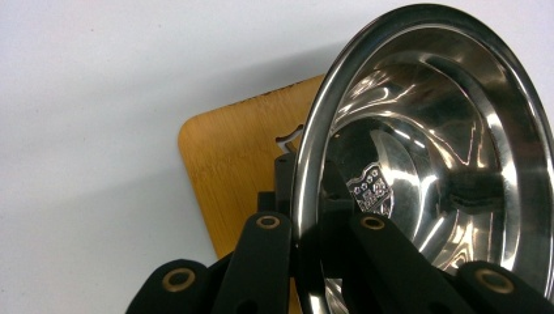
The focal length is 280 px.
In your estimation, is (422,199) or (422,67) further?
(422,199)

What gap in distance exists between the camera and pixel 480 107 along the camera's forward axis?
0.14 meters

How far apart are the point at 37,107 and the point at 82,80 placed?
25mm

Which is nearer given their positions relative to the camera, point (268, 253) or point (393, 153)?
point (268, 253)

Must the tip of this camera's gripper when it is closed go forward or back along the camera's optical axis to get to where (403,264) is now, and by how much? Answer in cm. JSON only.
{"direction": "back", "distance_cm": 5.7}

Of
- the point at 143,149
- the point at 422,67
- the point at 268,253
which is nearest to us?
the point at 268,253

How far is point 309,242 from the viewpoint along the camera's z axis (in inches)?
2.89

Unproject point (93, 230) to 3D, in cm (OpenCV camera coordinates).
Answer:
(-8.9, 3.6, 13.6)

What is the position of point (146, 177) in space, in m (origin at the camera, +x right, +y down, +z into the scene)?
(-0.066, 0.010, 0.142)

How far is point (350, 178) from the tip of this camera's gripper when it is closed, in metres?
0.03

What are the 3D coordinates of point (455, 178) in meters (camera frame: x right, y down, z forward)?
(0.095, 0.011, 0.150)

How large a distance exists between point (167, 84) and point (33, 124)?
0.07m

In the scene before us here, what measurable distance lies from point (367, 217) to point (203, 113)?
0.11m

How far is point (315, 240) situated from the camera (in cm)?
7.4

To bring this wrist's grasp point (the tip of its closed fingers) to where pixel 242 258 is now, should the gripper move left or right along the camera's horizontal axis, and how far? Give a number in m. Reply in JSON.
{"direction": "left", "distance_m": 0.017}

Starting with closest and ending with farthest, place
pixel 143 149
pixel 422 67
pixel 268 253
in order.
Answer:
pixel 268 253
pixel 422 67
pixel 143 149

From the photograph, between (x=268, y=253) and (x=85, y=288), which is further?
(x=85, y=288)

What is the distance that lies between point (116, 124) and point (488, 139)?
0.619 feet

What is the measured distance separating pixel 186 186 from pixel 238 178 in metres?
0.03

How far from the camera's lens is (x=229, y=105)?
0.15 meters

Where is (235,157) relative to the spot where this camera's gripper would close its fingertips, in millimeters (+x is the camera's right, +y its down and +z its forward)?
(-30, -7, 30)

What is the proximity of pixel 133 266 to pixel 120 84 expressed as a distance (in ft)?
0.30

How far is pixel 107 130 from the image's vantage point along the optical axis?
144mm

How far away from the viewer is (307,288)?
72mm

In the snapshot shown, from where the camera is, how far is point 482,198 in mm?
145

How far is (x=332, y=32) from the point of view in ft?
0.54

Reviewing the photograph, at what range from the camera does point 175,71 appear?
15.2cm
